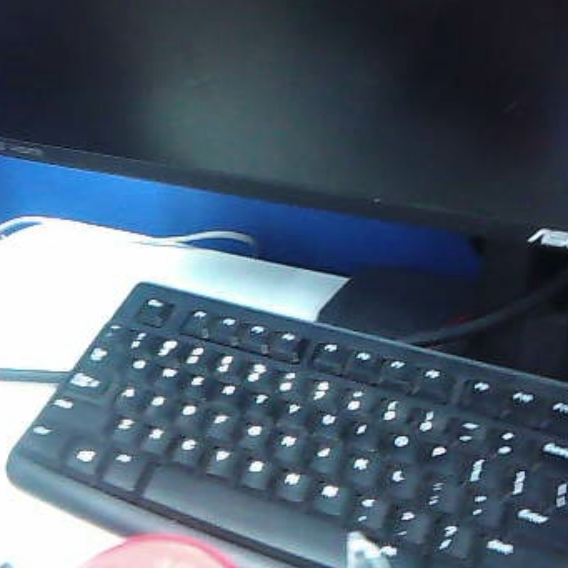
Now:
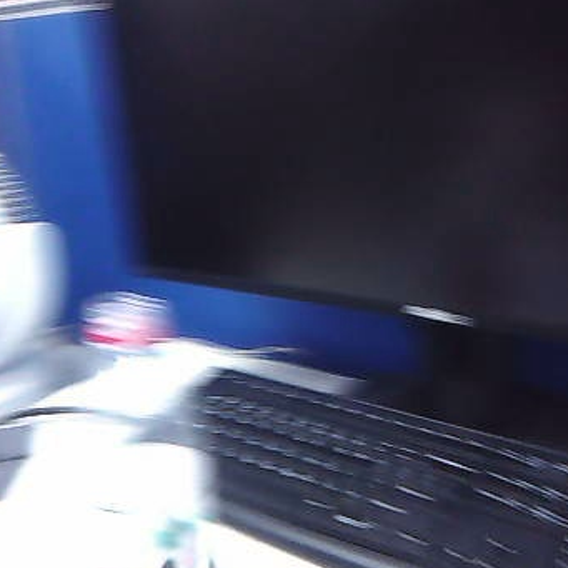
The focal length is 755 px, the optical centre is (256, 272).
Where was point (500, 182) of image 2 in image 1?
out of view
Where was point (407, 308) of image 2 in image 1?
[525, 230]
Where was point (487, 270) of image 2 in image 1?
out of view
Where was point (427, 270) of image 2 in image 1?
out of view
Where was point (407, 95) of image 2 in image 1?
out of view
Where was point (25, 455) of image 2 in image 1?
out of view
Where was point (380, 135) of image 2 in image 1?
out of view
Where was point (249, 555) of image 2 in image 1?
out of view
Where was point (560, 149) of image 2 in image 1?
out of view
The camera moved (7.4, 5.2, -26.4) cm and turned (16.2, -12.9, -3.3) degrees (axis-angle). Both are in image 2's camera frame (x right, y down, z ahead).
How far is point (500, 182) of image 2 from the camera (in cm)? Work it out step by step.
Match in image 1: out of view, so can't triangulate
Depth ~ 47.5 cm
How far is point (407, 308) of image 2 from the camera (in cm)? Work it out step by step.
Match in image 1: (525, 230)
Lens distortion: small
Without the rotation = (525, 230) rotated by (-16.2, 12.9, 3.3) degrees = (746, 479)
Parallax in x = 746 - 407 = 339 px
Pixels from centre = 746 - 256 = 490 px
Depth = (focal length * move right - pixels from centre * move ahead) / parallax = (755 * 7.4 - 490 * (-26.4)) / 339 = (5587 - (-12936)) / 339 = 18523 / 339 = 54.6 cm
